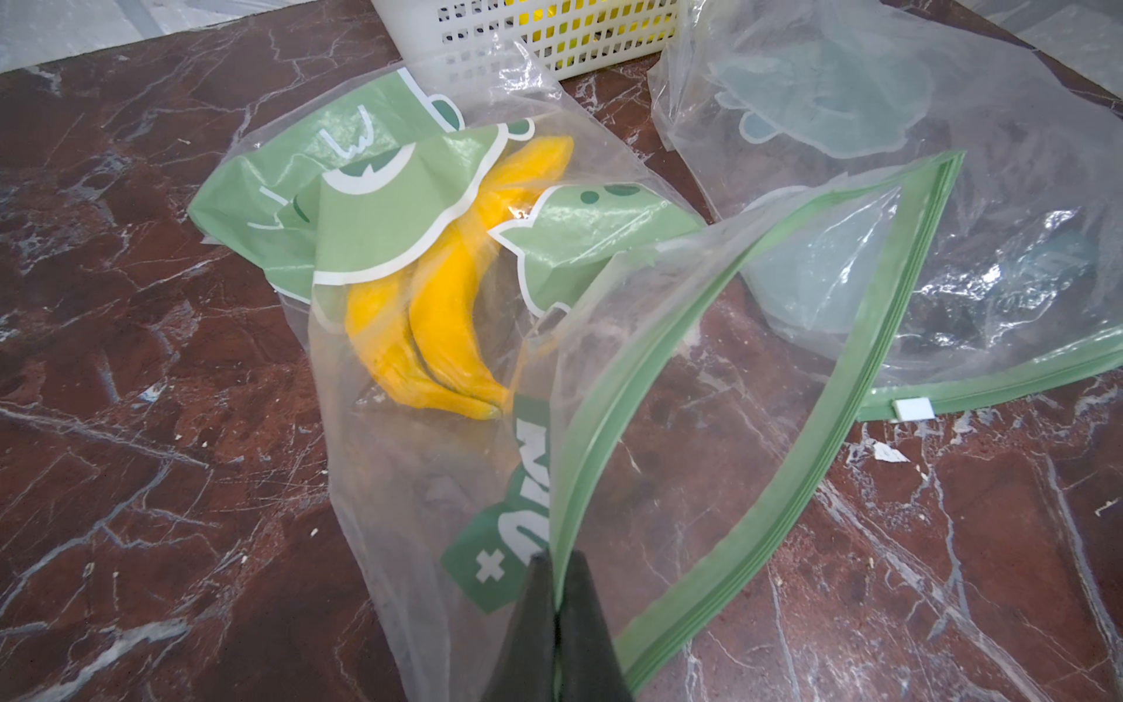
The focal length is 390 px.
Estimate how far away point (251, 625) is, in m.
0.168
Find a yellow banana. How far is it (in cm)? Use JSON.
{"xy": [454, 264], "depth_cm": 18.9}
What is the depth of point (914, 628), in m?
0.168
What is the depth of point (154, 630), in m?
0.166
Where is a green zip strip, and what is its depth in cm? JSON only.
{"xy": [945, 393], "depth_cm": 21.1}
